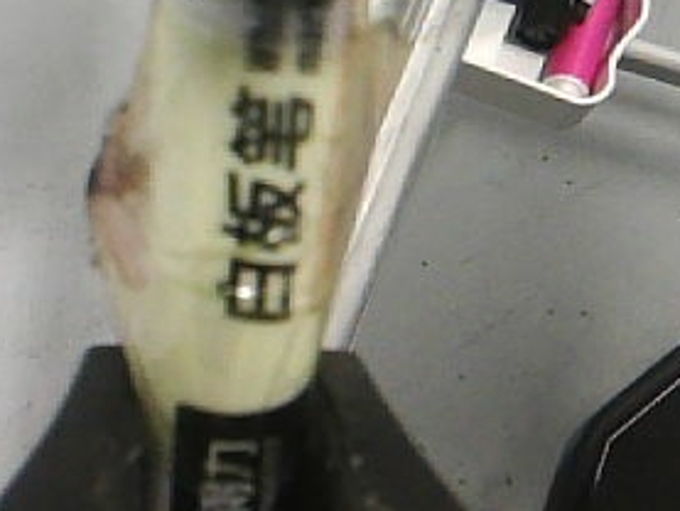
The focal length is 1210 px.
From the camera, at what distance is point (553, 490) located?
108.5cm

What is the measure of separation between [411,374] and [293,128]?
105.8 centimetres

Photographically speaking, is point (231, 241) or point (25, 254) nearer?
point (231, 241)

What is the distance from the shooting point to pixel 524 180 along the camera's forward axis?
1189 mm

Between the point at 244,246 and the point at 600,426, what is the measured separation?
995 millimetres

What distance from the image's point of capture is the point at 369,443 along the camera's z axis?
9.7 centimetres

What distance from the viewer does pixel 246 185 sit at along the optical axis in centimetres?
8.6

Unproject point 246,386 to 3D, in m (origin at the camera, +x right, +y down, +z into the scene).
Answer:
(-0.007, 0.010, 0.093)

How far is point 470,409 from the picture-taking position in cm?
112.4

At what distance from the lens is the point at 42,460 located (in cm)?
9.1

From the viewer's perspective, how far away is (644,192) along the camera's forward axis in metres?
1.185

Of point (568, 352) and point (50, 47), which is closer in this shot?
point (50, 47)

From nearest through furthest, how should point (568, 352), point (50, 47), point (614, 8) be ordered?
point (50, 47)
point (614, 8)
point (568, 352)

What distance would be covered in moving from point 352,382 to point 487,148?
1.106 meters

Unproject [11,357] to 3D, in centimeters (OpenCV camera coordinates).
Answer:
(-4.6, 1.4, 17.0)

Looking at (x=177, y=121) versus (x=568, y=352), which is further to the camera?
(x=568, y=352)

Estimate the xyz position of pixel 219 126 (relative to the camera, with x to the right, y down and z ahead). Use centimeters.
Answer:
(-0.8, -0.9, 8.4)

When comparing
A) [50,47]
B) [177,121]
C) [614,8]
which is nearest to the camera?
[177,121]

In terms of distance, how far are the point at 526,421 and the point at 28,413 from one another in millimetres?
978

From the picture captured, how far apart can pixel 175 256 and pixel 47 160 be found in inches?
3.47

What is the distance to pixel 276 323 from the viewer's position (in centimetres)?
9.1

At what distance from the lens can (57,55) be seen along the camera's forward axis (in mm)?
170
